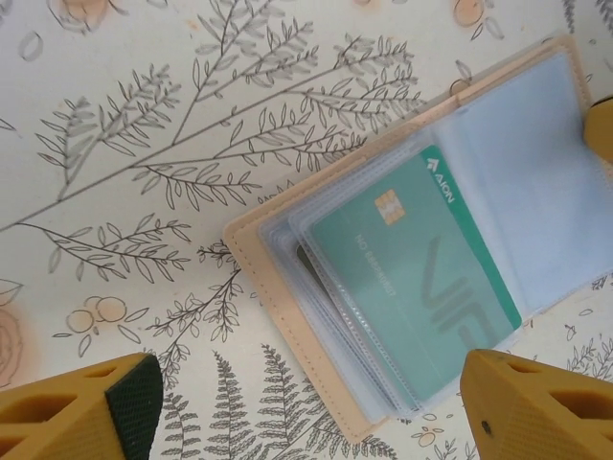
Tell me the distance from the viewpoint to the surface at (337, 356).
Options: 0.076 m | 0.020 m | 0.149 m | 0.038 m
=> 0.149 m
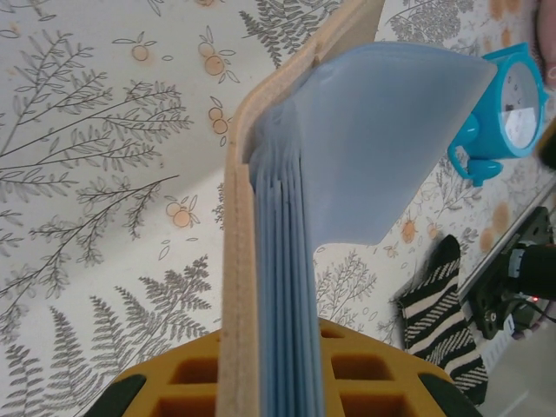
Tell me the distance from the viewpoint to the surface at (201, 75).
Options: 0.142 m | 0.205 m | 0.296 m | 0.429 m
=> 0.205 m
